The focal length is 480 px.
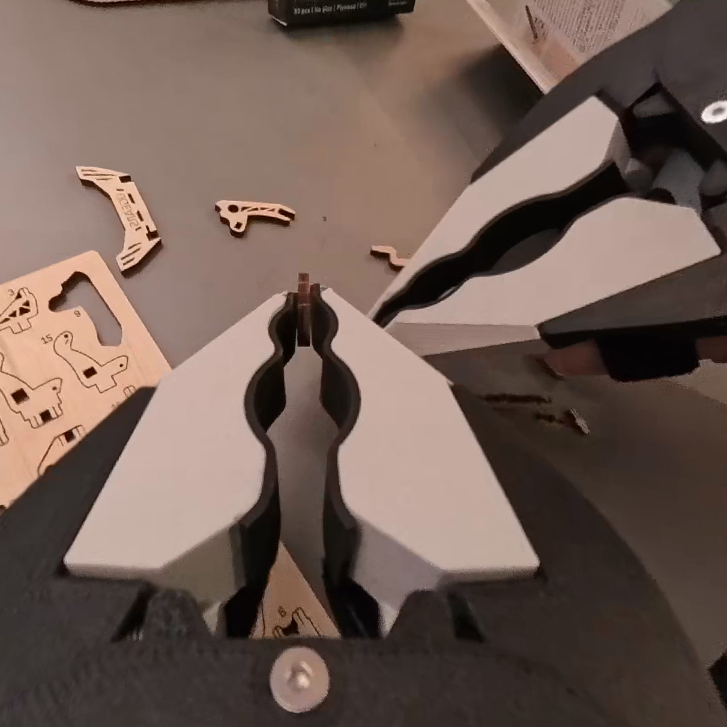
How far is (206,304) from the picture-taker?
7.36 inches

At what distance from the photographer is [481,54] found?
323mm

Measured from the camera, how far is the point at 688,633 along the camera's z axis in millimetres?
193

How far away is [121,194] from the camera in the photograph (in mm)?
192

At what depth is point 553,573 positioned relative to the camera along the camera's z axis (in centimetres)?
6.8

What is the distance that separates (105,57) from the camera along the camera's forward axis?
22.6cm

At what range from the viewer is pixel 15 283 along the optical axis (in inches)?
6.39

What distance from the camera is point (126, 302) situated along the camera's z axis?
0.172 metres

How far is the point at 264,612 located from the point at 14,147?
0.213 m

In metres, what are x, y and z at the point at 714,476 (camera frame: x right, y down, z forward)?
(0.143, 0.046, 0.227)

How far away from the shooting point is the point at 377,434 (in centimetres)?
8.5

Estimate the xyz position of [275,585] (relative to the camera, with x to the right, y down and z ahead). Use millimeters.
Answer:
(-29, 68, 151)

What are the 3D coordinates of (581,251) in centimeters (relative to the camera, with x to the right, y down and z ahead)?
(5.4, -3.0, 13.3)
